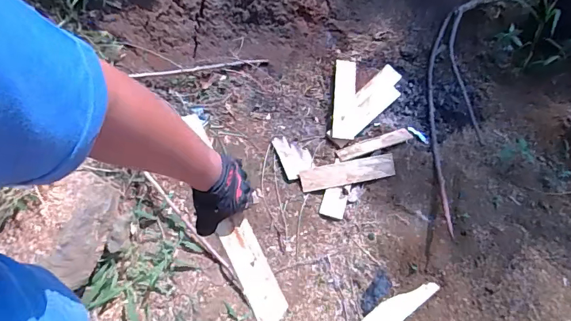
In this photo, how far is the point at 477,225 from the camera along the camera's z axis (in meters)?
1.580

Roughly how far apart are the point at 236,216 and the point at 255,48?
4.107ft

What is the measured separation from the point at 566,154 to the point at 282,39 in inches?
53.53

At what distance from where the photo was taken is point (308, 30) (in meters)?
1.905

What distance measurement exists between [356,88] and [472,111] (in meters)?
0.575

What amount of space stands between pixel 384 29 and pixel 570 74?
3.095 ft

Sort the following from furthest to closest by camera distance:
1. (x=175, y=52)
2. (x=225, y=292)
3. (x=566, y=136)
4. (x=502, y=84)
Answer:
(x=502, y=84) → (x=566, y=136) → (x=175, y=52) → (x=225, y=292)

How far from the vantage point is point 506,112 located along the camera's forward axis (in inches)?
79.76

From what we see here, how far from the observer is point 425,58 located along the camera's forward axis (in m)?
2.050

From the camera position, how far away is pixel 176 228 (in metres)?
1.408

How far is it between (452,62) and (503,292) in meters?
1.134

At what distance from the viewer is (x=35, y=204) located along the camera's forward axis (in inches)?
45.88

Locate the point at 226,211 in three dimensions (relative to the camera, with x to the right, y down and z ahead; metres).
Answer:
(-0.089, 0.077, 0.627)

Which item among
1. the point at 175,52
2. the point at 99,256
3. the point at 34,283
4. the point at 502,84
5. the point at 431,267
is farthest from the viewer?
the point at 502,84

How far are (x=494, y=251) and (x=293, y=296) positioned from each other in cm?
76.1

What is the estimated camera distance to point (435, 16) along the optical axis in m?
2.122

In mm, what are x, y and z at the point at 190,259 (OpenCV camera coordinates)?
(-311, 327, 1372)

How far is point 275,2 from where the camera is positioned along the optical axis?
181.5 cm

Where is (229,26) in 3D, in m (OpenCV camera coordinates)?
(-0.233, -0.561, 1.748)

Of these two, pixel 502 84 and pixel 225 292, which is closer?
pixel 225 292

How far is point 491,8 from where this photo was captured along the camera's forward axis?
7.074 feet

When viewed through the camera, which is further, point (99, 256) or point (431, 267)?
point (431, 267)

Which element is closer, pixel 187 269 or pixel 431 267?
pixel 187 269
